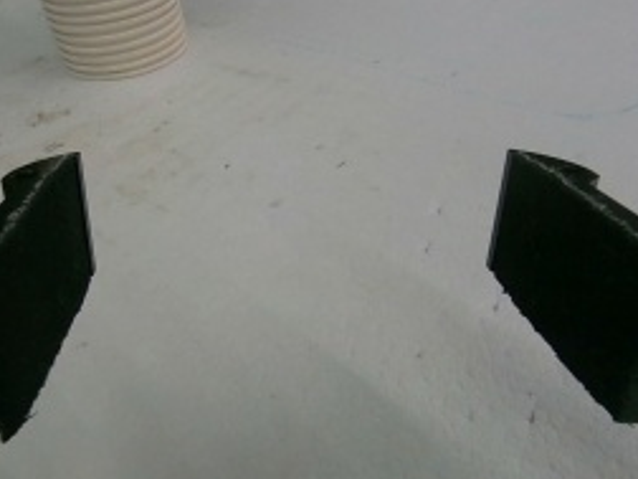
Estimate depth: the surface at (153, 467). Report lengths in cm.
12.4 centimetres
Estimate depth: the surface at (360, 247). Report lengths in cm.
17.9 centimetres
Estimate depth: the surface at (239, 442). Report lengths in cm.
13.0 centimetres
Estimate depth: the surface at (312, 92). Report lengths in cm.
25.3 centimetres
